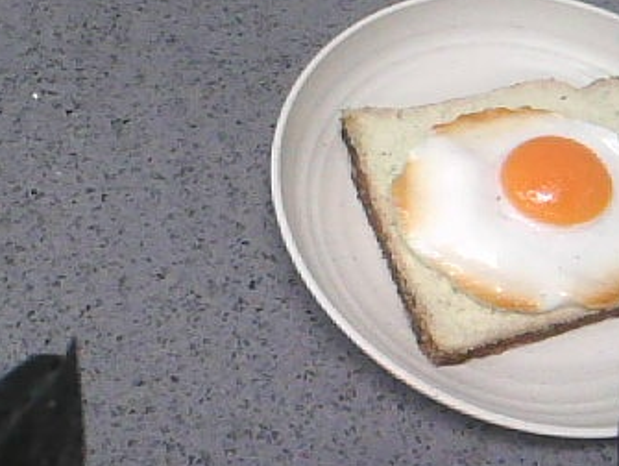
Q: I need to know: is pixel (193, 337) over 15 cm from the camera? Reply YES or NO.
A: YES
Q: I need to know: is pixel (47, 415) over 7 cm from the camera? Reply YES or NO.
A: YES
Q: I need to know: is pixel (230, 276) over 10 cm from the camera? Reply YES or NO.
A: YES
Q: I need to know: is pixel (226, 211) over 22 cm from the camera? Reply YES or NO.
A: YES
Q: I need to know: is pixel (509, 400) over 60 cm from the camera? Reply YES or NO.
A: NO
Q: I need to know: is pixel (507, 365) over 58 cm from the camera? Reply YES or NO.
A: NO
